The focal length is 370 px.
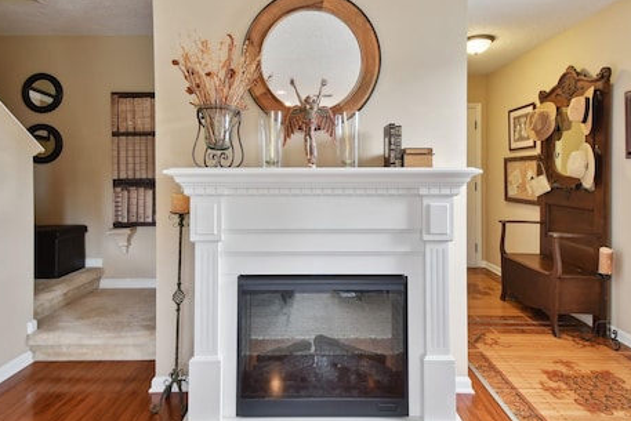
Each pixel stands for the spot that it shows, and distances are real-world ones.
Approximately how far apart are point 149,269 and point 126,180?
2.89 ft

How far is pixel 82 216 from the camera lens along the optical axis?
3539 millimetres

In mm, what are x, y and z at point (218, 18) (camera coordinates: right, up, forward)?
(-563, 1125, 2068)

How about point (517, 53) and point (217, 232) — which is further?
point (517, 53)

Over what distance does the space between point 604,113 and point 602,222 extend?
845mm

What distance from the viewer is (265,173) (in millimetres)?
1730

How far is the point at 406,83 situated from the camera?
210cm

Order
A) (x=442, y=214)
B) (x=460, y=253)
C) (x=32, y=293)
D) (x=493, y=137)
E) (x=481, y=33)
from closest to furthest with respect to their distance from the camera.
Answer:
(x=442, y=214) → (x=460, y=253) → (x=32, y=293) → (x=481, y=33) → (x=493, y=137)

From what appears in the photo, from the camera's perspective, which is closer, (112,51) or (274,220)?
(274,220)

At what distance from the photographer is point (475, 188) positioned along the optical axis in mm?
4733

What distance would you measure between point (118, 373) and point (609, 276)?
353cm

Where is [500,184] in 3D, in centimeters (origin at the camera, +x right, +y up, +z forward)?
(220, 33, 441)

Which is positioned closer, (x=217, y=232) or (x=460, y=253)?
(x=217, y=232)

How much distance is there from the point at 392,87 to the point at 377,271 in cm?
105

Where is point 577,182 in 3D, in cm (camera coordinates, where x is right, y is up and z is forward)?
(218, 24, 308)

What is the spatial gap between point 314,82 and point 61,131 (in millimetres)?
2785

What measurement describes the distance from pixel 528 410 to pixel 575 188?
6.48ft

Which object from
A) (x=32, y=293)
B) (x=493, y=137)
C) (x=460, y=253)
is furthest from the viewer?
(x=493, y=137)

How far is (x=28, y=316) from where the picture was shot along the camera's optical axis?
2.55m

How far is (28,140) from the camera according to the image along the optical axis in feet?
8.18

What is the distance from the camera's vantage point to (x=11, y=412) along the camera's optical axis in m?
2.05

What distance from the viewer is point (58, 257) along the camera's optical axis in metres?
3.17

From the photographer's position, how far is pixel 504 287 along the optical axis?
3.65 metres
